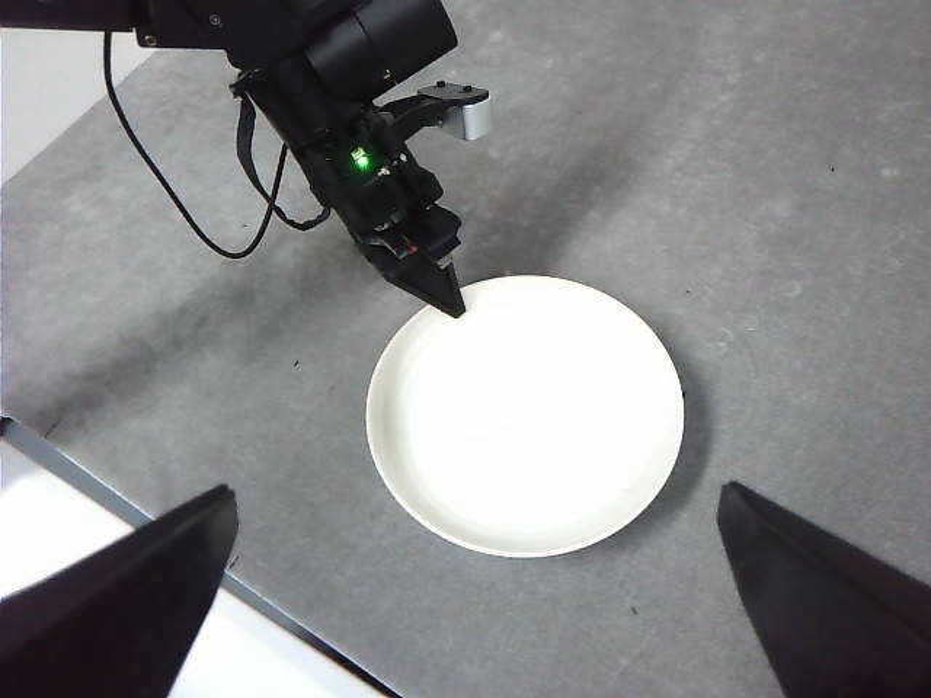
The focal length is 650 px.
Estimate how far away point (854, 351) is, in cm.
44.7
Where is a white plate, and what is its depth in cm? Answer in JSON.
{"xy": [525, 418], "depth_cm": 45.9}
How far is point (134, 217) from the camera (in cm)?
66.3
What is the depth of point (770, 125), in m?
0.568
